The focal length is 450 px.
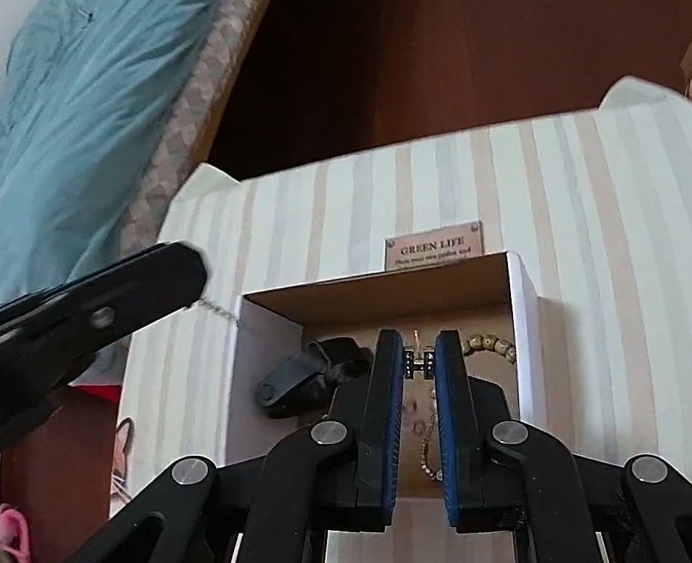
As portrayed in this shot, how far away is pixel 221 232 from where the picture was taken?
0.450 m

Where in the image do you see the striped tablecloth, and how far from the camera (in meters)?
[641,317], 0.226 meters

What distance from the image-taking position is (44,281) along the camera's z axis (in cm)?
44.6

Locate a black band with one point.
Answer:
(304, 376)

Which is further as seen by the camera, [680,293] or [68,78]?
[68,78]

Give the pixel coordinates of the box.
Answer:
[528, 317]

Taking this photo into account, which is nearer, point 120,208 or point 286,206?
point 286,206

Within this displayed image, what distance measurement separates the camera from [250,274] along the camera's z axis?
15.94 inches

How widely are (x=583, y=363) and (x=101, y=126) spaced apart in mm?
597

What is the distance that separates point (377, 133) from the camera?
3.390ft

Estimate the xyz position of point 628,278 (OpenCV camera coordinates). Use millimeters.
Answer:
(170, 2, 237)

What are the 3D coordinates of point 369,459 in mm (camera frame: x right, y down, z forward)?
(3, 33, 79)

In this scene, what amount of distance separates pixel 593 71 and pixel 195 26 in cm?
81.5

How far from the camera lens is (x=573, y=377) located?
0.781 ft

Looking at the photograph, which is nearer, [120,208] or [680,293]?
[680,293]

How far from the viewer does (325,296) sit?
0.287 m

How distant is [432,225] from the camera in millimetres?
325

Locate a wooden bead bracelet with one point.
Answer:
[491,344]

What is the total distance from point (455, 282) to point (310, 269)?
15.2 centimetres

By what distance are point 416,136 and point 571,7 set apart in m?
0.542

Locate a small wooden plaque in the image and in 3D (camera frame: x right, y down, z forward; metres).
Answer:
(436, 247), at (0.064, -0.024, 0.317)

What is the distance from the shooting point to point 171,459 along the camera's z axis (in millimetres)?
381
